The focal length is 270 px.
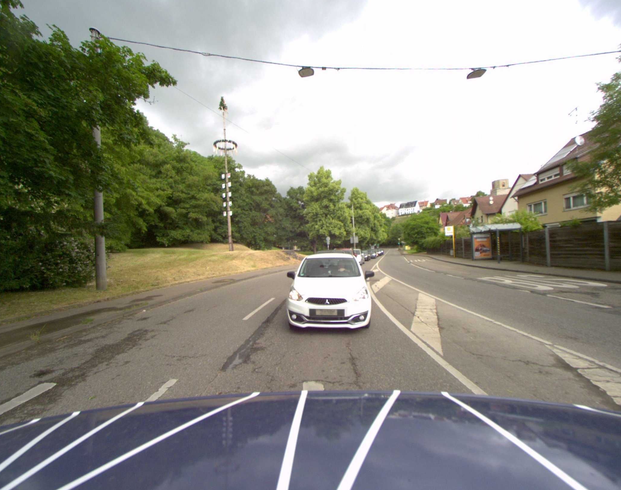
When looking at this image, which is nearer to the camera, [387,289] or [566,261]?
[387,289]

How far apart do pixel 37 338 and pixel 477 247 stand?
26.0 meters

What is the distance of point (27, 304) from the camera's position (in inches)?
318

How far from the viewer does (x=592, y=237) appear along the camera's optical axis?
12.3 meters

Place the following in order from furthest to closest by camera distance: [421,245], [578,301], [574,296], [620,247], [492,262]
[421,245], [492,262], [620,247], [574,296], [578,301]

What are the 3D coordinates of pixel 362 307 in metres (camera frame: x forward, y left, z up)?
(5.05, -0.96, -1.17)

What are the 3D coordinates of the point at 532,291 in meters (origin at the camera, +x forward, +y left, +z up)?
(9.55, -7.65, -1.63)

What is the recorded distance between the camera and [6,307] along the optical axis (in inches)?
308

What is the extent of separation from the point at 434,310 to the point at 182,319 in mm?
6696

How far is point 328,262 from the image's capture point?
643 cm

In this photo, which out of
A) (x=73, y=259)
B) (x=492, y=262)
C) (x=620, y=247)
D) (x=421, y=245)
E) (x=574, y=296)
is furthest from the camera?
(x=421, y=245)

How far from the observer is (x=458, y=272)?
17.1 meters

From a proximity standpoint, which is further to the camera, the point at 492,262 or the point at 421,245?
the point at 421,245

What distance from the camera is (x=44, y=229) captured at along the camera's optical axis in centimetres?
712

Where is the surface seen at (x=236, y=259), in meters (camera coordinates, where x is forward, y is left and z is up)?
(24.81, 6.79, -1.36)

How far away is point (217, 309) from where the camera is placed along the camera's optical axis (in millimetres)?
8105

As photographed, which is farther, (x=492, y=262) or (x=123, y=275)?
(x=492, y=262)

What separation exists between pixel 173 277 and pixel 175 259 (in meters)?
8.47

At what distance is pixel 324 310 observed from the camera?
4702mm

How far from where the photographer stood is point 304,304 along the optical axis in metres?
4.86

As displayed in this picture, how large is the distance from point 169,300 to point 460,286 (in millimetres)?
11407

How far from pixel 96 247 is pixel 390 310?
1043 cm

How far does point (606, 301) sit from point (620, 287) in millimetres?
2595
